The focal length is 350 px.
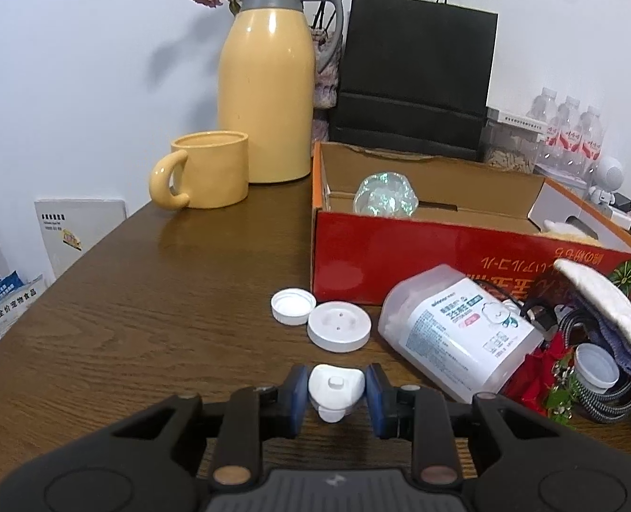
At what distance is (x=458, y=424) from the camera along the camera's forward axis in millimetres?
89

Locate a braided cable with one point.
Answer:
(616,404)

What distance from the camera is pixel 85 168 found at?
0.813m

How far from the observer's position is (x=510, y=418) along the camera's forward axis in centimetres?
7.8

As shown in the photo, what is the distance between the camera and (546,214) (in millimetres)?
406

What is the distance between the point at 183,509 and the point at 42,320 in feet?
0.837

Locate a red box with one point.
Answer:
(431,256)

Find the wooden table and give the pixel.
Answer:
(147, 317)

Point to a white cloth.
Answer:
[616,312]

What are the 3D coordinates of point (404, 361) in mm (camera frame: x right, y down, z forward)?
(54, 64, 202)

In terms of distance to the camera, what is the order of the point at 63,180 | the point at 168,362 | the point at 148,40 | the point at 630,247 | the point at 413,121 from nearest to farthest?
1. the point at 168,362
2. the point at 630,247
3. the point at 413,121
4. the point at 148,40
5. the point at 63,180

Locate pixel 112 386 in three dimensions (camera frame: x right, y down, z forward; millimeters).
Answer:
(-121, 72, 171)

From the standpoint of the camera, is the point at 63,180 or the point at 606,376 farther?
the point at 63,180

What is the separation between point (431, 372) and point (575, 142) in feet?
2.236

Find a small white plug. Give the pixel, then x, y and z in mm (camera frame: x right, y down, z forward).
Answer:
[335,390], at (7, 51, 127)

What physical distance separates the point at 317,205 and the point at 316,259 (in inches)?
1.38

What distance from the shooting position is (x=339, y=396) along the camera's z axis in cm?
12.6

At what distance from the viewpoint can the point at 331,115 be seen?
59.0 cm

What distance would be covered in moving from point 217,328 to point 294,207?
0.712 ft

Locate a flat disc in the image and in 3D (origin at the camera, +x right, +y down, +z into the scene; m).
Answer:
(339, 332), at (0.014, 0.047, 0.210)

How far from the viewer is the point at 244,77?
16.09 inches

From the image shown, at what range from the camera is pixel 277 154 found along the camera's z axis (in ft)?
1.510

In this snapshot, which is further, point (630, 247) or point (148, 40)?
point (148, 40)
